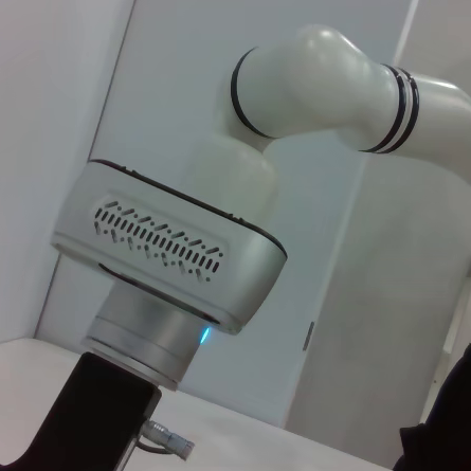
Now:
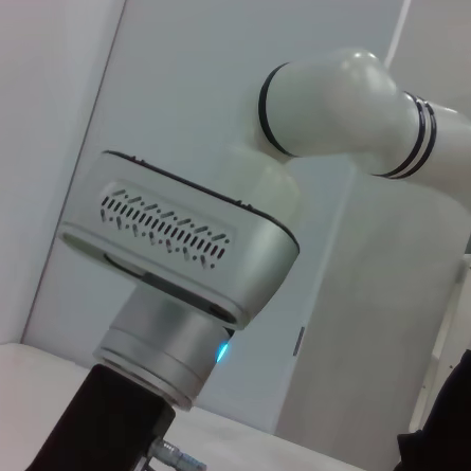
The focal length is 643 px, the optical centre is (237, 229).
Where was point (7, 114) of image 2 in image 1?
[18, 114]
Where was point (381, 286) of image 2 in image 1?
[391, 281]
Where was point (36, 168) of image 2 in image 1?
[47, 167]
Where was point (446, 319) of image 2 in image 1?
[456, 313]
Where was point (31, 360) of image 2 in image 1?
[43, 355]
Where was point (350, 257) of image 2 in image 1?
[360, 252]
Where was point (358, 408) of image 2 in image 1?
[369, 402]
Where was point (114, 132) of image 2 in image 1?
[124, 130]
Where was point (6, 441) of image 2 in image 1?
[20, 435]
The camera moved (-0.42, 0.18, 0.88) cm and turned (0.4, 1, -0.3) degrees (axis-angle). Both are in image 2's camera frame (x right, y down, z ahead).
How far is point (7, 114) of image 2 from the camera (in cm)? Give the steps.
Match in image 1: (18, 114)
Lens distortion: small
Corrected for the turn = (18, 114) rotated by (-0.4, -1, 0.3) degrees = (6, 117)
Shift in y = 117 − 114 = 3 px, too small to triangulate
Estimated depth ≈ 78.1 cm
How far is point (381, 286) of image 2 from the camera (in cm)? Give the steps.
Match in image 1: (391, 281)
Lens distortion: small
Corrected for the turn = (391, 281) rotated by (-0.4, -1, 0.3) degrees = (379, 286)
Shift in x = 379 − 381 = -2 px, too small to triangulate
Estimated depth ≈ 198.4 cm
